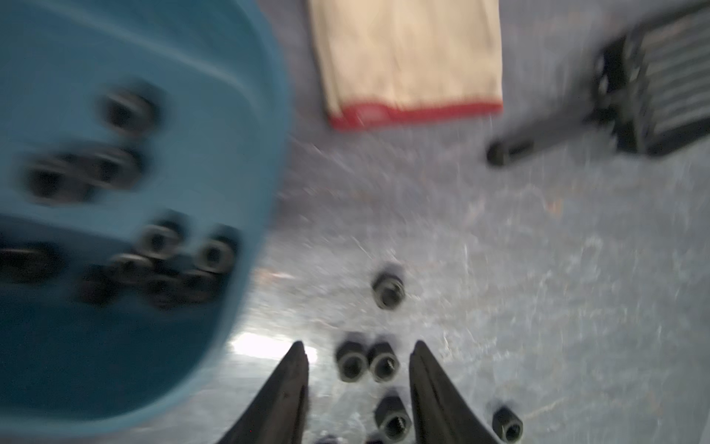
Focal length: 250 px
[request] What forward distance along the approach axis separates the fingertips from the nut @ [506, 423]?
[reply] Around 0.051 meters
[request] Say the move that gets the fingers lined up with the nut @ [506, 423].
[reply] 0.124 meters right, then 0.144 meters down
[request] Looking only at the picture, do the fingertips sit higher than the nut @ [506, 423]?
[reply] Yes
